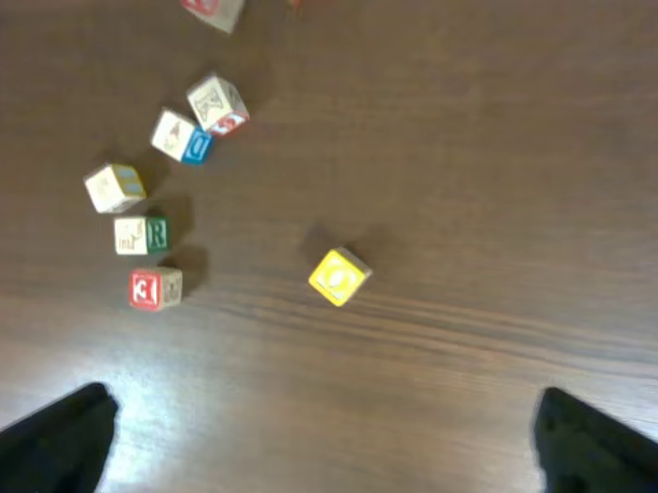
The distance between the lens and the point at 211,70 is 36 centimetres.
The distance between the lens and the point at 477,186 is 31 centimetres.
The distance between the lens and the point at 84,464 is 8 centimetres.
